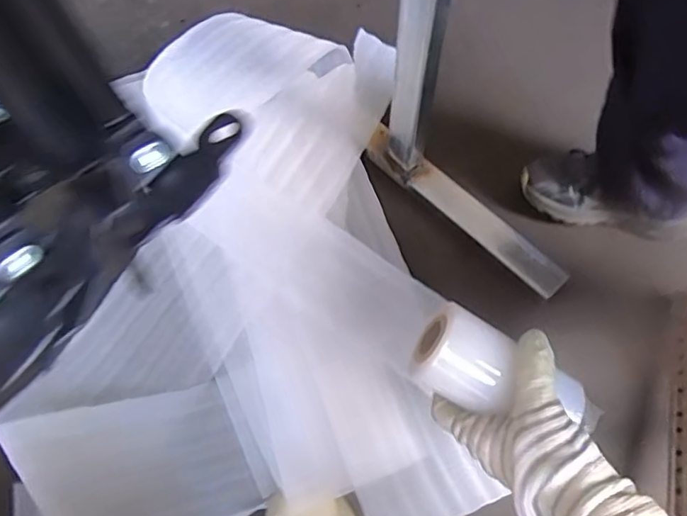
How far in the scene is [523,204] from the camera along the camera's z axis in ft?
2.76

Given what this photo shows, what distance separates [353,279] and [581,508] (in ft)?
1.70

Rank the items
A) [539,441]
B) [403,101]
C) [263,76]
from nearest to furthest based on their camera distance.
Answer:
[539,441] → [403,101] → [263,76]

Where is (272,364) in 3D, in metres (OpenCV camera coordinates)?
(-0.093, 0.139, 0.741)

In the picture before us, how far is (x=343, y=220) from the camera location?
2.723 feet

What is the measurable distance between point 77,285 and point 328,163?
776 millimetres

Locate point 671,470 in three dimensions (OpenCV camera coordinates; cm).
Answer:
(37.8, 24.5, 64.9)

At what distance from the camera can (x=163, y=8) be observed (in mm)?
1066

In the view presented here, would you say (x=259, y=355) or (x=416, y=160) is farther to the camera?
(x=416, y=160)

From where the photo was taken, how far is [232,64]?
0.81m

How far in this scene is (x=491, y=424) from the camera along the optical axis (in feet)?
1.13

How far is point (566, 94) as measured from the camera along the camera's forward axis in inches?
37.76

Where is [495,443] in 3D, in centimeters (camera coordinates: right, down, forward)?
(9.1, 11.1, 33.8)

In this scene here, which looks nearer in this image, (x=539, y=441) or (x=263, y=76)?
(x=539, y=441)

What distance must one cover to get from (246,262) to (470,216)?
13.11 inches

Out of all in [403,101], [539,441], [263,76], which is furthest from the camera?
[263,76]

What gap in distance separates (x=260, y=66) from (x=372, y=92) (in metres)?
0.18

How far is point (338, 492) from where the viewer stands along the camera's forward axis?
2.108 feet

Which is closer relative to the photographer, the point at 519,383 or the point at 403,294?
the point at 519,383

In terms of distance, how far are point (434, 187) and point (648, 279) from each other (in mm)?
326

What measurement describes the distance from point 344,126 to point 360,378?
0.39 m

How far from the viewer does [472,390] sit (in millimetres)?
360

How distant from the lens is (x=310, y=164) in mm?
853
